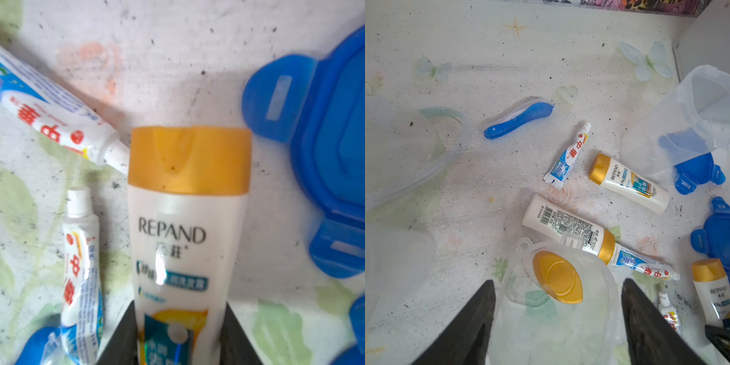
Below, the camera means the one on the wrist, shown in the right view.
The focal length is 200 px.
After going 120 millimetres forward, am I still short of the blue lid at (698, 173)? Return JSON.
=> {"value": true}
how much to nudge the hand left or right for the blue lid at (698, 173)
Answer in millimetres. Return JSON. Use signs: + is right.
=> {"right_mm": 229}
